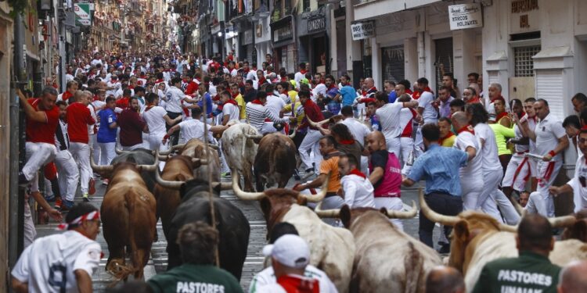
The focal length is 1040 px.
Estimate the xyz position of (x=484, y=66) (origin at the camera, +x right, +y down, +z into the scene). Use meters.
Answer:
(4.60, -1.93, 25.03)

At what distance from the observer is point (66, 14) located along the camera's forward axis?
4231 cm

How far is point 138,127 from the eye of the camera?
19625 mm

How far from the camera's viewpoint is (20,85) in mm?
12828

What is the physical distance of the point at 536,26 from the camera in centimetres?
2223

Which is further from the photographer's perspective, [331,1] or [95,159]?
[331,1]

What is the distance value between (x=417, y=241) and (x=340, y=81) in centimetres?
2073

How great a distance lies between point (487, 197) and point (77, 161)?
779 cm

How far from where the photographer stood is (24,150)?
478 inches

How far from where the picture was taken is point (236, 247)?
930cm

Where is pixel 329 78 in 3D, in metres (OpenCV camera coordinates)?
(0.94, -1.81, 27.53)

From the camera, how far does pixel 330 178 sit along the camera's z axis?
11.6 meters

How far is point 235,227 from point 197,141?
6593 millimetres

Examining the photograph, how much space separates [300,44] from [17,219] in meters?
35.7

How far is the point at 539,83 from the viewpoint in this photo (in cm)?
2175

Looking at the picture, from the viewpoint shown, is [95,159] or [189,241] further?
[95,159]

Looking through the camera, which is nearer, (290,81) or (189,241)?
(189,241)

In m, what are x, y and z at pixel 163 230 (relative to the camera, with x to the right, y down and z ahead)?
(-1.53, 0.99, 12.27)

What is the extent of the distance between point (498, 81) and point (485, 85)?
2.71 ft

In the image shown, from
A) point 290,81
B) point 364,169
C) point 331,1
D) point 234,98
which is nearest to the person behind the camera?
point 364,169

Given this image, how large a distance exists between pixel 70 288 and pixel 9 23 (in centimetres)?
555

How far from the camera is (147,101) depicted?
20.8 meters

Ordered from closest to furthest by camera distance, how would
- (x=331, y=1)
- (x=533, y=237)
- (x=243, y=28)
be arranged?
(x=533, y=237) < (x=331, y=1) < (x=243, y=28)
